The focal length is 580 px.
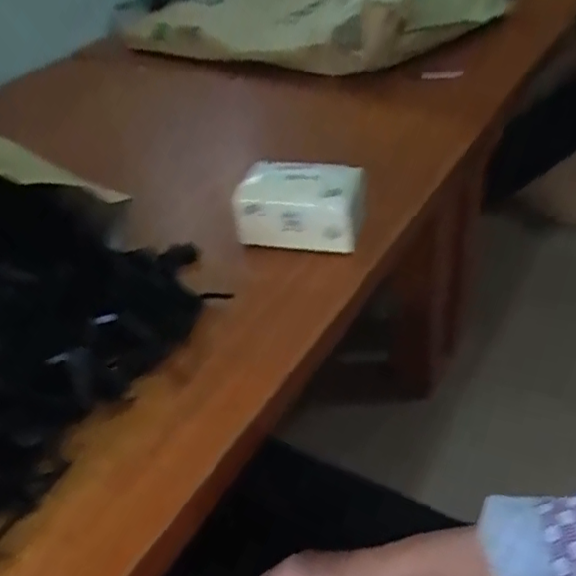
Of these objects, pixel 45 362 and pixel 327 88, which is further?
pixel 327 88

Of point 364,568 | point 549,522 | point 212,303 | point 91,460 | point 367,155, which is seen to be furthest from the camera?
point 367,155

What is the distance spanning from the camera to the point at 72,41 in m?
1.372

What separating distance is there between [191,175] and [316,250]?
72.0cm

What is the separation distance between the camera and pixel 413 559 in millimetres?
421

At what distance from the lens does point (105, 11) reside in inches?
51.25

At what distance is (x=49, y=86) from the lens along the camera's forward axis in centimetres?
126.4

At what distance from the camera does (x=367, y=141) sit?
1008 mm

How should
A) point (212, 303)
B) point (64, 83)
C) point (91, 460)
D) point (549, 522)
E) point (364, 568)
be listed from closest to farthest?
point (549, 522)
point (364, 568)
point (91, 460)
point (212, 303)
point (64, 83)

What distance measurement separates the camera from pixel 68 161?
4.455 ft

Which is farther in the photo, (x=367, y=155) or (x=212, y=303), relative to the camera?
(x=367, y=155)

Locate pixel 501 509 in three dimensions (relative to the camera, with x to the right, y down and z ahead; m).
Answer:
(0.157, 0.163, 0.424)

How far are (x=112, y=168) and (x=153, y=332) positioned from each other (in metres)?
0.888

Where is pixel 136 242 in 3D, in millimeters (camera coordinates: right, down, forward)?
(-365, -109, 1388)

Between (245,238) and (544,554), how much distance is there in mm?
436

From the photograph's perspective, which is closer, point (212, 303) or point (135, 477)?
point (135, 477)

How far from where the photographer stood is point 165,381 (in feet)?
1.759

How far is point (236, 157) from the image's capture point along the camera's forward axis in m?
1.243

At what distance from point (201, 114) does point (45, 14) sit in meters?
0.490

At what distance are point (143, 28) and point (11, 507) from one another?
46.02 inches

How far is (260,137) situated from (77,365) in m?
0.785

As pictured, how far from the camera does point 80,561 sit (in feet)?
1.370

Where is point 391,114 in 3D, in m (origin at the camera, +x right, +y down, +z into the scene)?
(0.169, -0.283, 0.940)
